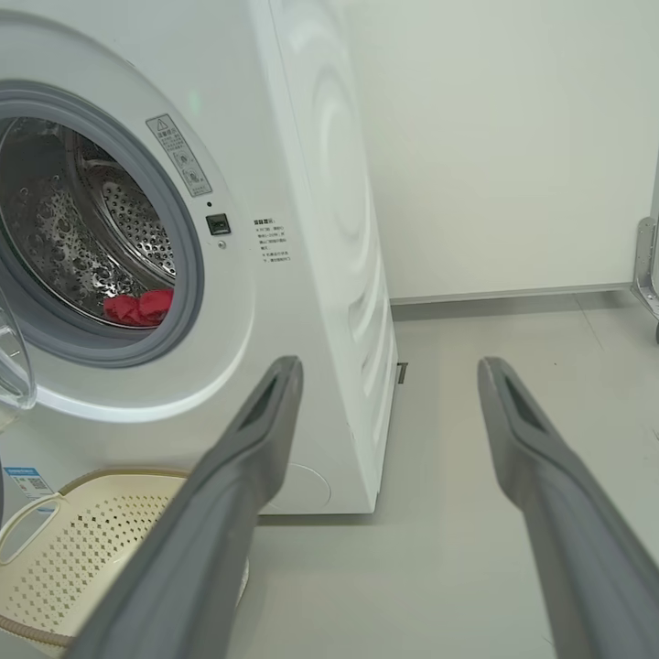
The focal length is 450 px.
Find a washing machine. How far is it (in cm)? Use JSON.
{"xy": [126, 134], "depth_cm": 41.6}
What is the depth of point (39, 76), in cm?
39.3
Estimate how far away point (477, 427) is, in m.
0.807
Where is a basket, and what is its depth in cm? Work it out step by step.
Pixel: (37, 591)
Opposite edges: (4, 631), (117, 470)
Apparent size = √((117 - 4)² + (631 - 470)²) = 197 px
Physical size ≈ 23.6 cm
Depth = focal length · physical size / apparent size = 450 · 23.6 / 197 = 53.9 cm
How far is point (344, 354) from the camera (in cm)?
54.8
